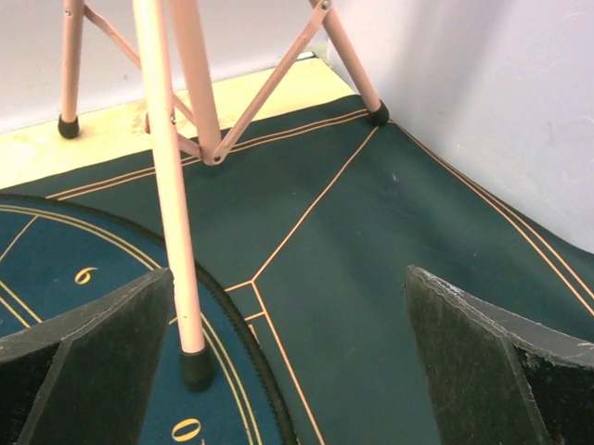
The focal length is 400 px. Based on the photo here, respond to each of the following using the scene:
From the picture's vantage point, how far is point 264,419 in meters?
0.232

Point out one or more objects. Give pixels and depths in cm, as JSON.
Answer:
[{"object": "pink tripod leg", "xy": [171, 184], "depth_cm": 20.3}]

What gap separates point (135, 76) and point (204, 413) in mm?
372

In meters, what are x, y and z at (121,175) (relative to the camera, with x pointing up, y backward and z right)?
(0.044, -0.373, -0.164)

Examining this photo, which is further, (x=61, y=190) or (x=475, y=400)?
(x=61, y=190)

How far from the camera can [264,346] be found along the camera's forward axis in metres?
0.264

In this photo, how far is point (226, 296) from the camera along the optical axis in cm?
28.6

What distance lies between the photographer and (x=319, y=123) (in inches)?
16.64

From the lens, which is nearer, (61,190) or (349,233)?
(349,233)

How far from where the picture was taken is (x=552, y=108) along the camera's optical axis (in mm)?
285

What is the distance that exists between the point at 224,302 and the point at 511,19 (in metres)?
0.287

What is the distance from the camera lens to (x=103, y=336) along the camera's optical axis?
9.6cm

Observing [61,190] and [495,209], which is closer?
[495,209]

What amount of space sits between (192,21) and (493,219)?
26.9 cm

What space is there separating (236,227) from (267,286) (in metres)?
0.062

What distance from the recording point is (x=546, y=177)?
0.311 metres

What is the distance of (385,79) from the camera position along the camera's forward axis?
0.447 metres

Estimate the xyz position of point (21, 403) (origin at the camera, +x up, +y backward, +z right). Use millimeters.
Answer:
(-31, -67, -47)
